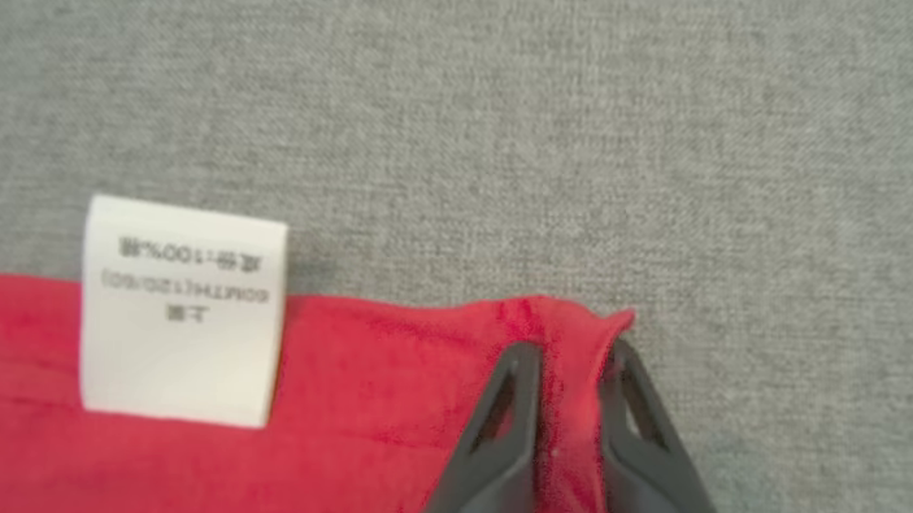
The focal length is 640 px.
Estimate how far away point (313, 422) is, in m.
0.097
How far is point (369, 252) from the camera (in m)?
0.106
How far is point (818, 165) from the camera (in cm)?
11.2
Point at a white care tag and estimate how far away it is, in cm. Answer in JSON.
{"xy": [182, 265], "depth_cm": 9.0}
